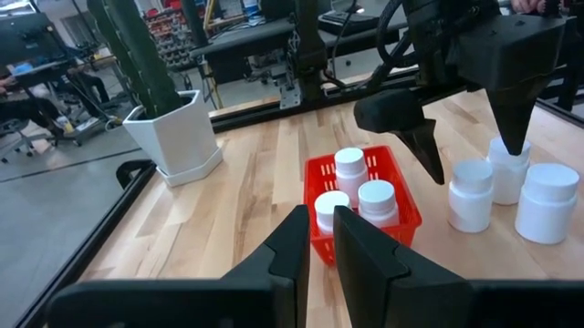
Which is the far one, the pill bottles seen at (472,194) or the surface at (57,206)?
the surface at (57,206)
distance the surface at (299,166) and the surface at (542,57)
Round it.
Estimated: 36 cm.
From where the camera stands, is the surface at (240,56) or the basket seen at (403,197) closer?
Closer: the basket seen at (403,197)
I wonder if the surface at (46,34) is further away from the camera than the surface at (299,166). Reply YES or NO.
YES
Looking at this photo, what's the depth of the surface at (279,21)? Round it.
The surface at (279,21) sits about 107 cm away.
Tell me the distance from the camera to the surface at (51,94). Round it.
Approximately 347 cm.
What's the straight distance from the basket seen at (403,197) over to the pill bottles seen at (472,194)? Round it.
Around 6 cm.
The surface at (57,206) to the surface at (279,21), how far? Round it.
Just about 251 cm.
